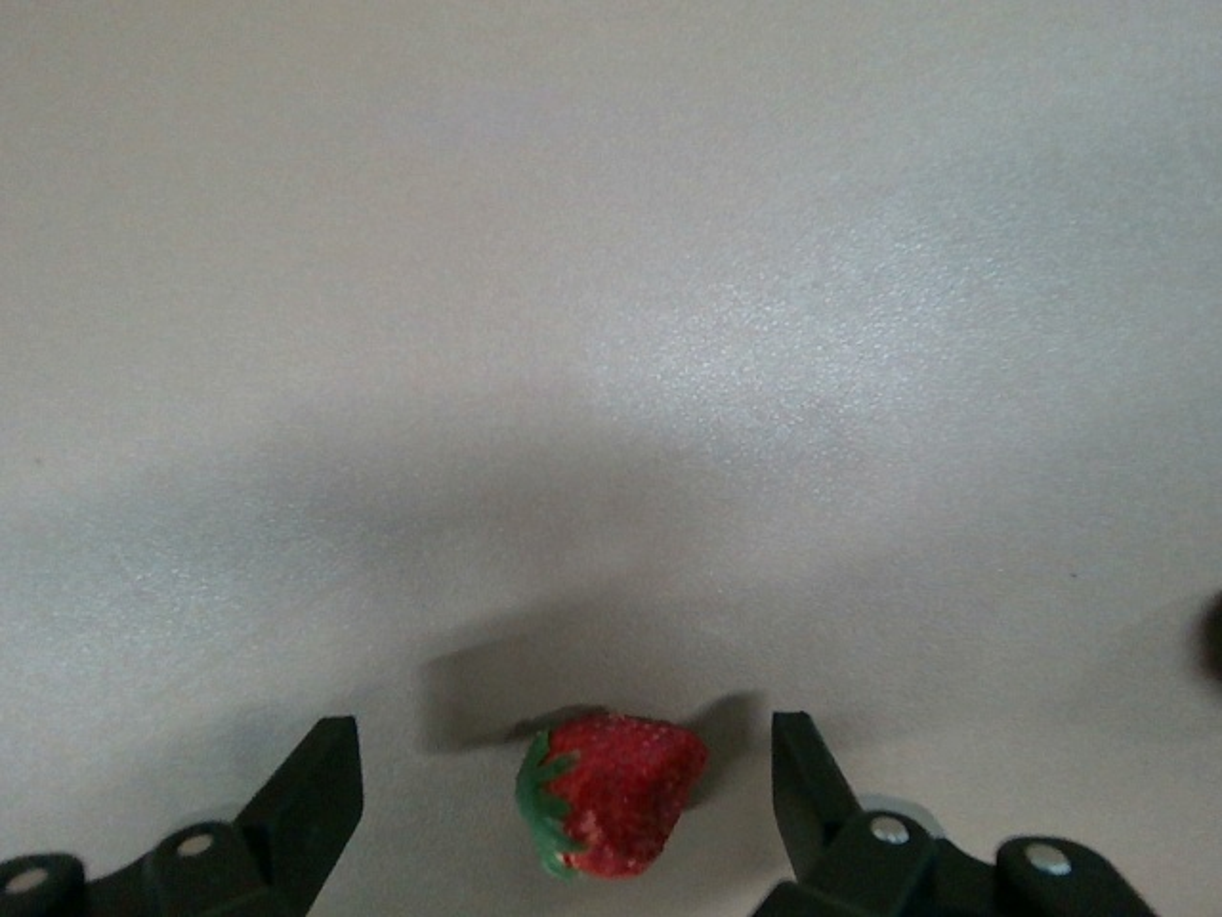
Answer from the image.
Does a 16 millimeters opening suffice to grasp the strawberry across its width? Reply YES or NO.
NO
